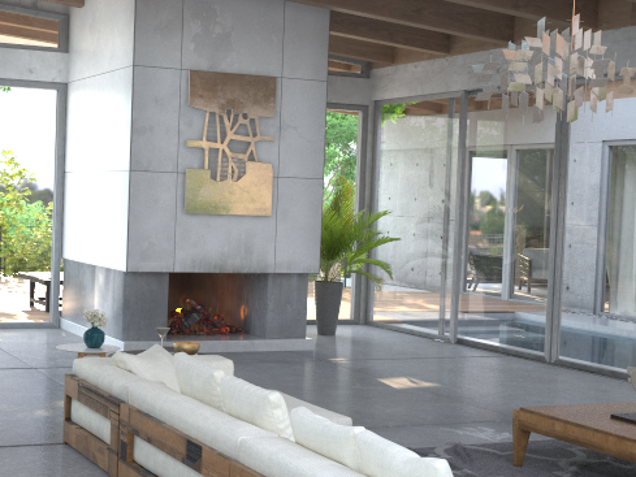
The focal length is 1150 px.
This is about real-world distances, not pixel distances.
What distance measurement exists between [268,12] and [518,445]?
579 centimetres

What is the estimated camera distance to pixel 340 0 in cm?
1084

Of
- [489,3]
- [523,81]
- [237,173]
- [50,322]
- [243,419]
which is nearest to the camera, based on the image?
[243,419]

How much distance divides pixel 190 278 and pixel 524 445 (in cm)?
696

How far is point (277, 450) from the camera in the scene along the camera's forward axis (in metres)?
4.45

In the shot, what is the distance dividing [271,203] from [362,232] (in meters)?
2.16

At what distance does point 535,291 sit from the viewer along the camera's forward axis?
11718mm

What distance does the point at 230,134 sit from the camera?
1099 cm

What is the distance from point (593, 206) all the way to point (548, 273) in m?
0.88

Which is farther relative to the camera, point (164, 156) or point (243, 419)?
point (164, 156)

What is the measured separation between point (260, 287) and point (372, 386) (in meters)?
2.47

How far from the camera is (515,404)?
894 cm

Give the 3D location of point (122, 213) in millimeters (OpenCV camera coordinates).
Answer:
(-1827, -232, 10695)

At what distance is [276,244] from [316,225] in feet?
1.59

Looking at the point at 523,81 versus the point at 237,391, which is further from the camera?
the point at 523,81

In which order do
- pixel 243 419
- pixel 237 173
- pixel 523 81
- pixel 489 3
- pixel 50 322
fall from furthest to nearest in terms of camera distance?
pixel 50 322 → pixel 237 173 → pixel 489 3 → pixel 523 81 → pixel 243 419

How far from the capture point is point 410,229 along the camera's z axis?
13506 mm

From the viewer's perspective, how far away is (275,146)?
11.3 metres

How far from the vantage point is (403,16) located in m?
11.2

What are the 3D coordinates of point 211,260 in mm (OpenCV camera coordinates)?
(-1021, 212, 10998)

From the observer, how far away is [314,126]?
452 inches

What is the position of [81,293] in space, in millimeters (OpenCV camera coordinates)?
(-2468, 571, 11866)

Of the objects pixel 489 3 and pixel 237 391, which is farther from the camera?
pixel 489 3
